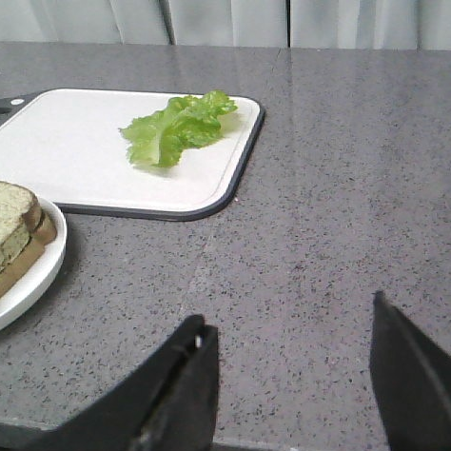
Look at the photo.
Q: If I nudge the lettuce horizontally to decrease its separation from the gripper, does it move left or right?
A. left B. right
A: B.
Q: For the white plate at (24, 294) to come early in a sideways sweep across the picture, which side should the sweep start on, right or left?
A. left B. right
A: A.
